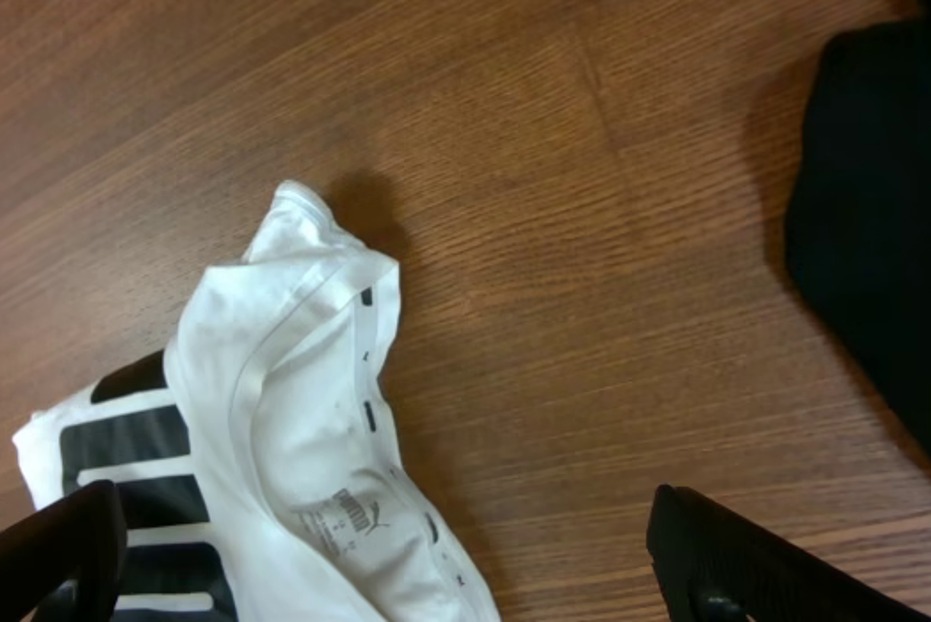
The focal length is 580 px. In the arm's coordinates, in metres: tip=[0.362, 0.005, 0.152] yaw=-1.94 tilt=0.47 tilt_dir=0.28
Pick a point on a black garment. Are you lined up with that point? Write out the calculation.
Black garment: pixel (880, 211)
Where the gripper would land: (510, 360)
Offset right in the picture ≈ 0.127 m
Offset up in the picture ≈ 0.061 m
Picture right, in the arm's axes = (cos(yaw), sin(yaw)) = (cos(-1.94), sin(-1.94)) = (-0.361, -0.933)
Picture up, in the arm's axes = (-sin(yaw), cos(yaw)) = (0.933, -0.361)
Move = offset right × picture right + offset up × picture up = 0.127 × (-0.361, -0.933) + 0.061 × (0.933, -0.361) = (0.011, -0.141) m
Target = tip + move = (0.362, 0.005) + (0.011, -0.141) = (0.373, -0.136) m
Distance to move = √(0.011² + (-0.141)²) = 0.141 m
Lined up (within 0.02 m)? 0.141 ≥ 0.02, so no
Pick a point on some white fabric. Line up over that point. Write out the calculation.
White fabric: pixel (335, 542)
Where the gripper would land: (510, 360)
Offset right in the picture ≈ -0.063 m
Offset up in the picture ≈ -0.069 m
Picture right, in the arm's axes = (cos(yaw), sin(yaw)) = (cos(-1.94), sin(-1.94)) = (-0.361, -0.933)
Picture up, in the arm's axes = (-sin(yaw), cos(yaw)) = (0.933, -0.361)
Move = offset right × picture right + offset up × picture up = -0.063 × (-0.361, -0.933) + (-0.069) × (0.933, -0.361) = (-0.042, 0.084) m
Target = tip + move = (0.362, 0.005) + (-0.042, 0.084) = (0.320, 0.089) m
Distance to move = √((-0.042)² + 0.084²) = 0.094 m
Lined up already (within 0.02 m)? 0.094 ≥ 0.02, so no
